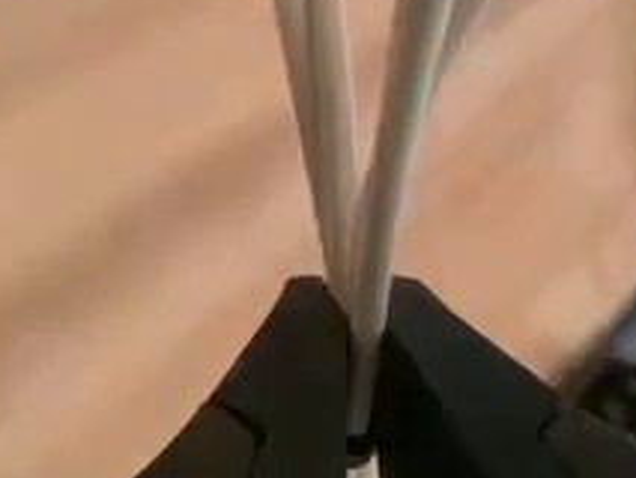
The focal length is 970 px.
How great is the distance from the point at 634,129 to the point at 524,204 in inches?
3.58

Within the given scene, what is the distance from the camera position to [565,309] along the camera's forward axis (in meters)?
0.433

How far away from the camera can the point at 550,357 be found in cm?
43.1

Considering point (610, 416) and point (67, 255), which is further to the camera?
point (610, 416)

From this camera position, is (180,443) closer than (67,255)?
Yes

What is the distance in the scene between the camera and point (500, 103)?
37.4 centimetres

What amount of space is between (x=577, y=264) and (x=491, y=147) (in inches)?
3.52

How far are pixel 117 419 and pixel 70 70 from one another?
0.098 meters

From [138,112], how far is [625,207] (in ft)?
0.913

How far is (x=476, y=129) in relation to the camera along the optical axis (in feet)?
1.198

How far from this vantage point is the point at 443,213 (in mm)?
360

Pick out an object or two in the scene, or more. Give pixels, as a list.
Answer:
- white cable [326,46]

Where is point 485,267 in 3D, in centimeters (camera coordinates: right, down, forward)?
(6.4, 1.0, 38.5)

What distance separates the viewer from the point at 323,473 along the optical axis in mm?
66

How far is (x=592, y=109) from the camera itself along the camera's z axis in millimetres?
423

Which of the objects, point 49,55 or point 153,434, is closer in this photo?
point 49,55

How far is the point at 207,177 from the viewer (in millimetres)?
278

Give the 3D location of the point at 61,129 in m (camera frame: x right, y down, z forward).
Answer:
(-0.065, -0.028, 0.241)
